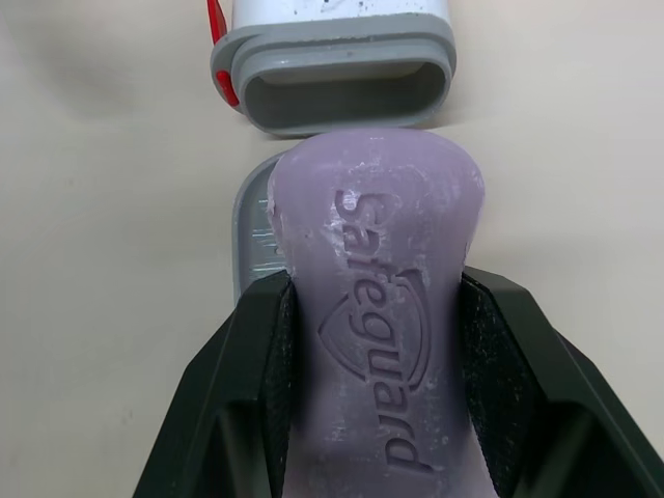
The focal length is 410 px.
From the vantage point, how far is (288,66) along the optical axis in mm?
105

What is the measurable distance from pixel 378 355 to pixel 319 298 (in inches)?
0.63

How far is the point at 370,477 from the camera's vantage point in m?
0.077

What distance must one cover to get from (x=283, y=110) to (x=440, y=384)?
0.092m

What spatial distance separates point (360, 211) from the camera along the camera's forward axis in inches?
3.18

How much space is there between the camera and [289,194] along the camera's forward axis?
0.086 meters

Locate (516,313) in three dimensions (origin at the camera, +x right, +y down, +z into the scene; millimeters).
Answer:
(31, 11, 69)

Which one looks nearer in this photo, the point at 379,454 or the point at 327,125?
the point at 379,454

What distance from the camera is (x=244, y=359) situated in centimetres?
6.4

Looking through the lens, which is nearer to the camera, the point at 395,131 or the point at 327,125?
the point at 395,131

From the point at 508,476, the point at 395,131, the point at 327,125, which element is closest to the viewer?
the point at 508,476

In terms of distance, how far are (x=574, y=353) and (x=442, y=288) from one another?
26 mm

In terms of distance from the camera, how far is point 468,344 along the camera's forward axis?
8.0cm

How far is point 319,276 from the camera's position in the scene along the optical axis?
82mm

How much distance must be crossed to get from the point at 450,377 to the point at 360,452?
0.075 feet

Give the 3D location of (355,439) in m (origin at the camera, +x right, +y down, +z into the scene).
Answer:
(0.004, 0.036, 0.077)

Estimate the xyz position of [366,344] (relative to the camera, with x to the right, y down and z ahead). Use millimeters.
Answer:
(6, 18, 79)

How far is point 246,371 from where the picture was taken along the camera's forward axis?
0.062 m

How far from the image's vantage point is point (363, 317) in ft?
0.260

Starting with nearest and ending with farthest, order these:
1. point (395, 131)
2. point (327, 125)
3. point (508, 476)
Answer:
point (508, 476) → point (395, 131) → point (327, 125)

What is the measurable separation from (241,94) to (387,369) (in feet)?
0.274
